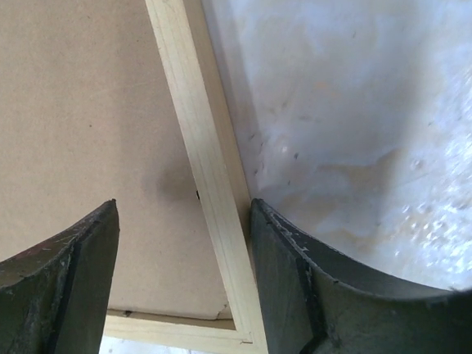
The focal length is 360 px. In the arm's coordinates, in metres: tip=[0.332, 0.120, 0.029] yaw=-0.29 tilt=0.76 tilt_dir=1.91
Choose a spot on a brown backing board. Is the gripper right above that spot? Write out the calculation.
Brown backing board: at (12, 128)
Spot straight below the gripper: (197, 198)
Gap right in the picture ≈ -0.120 m
Gap up in the picture ≈ 0.021 m
Picture right, in the arm's axes = (cos(yaw), sin(yaw)) = (cos(-0.29), sin(-0.29)) = (0.958, -0.286)
Picture up, in the arm's axes = (-sin(yaw), cos(yaw)) = (0.286, 0.958)
Move = gap right × picture right + gap up × picture up = -0.120 × (0.958, -0.286) + 0.021 × (0.286, 0.958) = (-0.109, 0.054) m
New position = tip + move = (0.332, 0.120) + (-0.109, 0.054) = (0.223, 0.174) m
Distance to move = √((-0.109)² + 0.054²) = 0.122 m
Lined up (within 0.02 m)? 0.122 ≥ 0.02, so no
